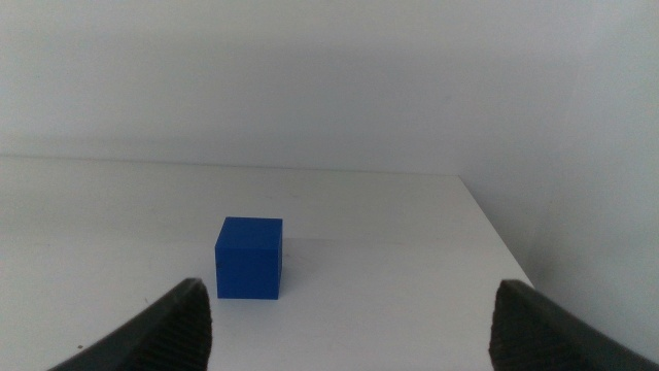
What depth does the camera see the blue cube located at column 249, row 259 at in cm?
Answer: 37.4 centimeters
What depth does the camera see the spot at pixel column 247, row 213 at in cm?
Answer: 53.5 centimeters
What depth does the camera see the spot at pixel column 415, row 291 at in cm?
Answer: 41.4 centimeters
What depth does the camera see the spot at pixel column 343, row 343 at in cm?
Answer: 34.8 centimeters
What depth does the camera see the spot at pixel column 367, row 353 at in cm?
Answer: 33.9 centimeters
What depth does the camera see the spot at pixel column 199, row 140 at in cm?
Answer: 64.7 centimeters
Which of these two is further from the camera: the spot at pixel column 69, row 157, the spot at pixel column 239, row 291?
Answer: The spot at pixel column 69, row 157
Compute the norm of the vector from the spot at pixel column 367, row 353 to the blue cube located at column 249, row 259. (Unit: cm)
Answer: 11.6 centimeters
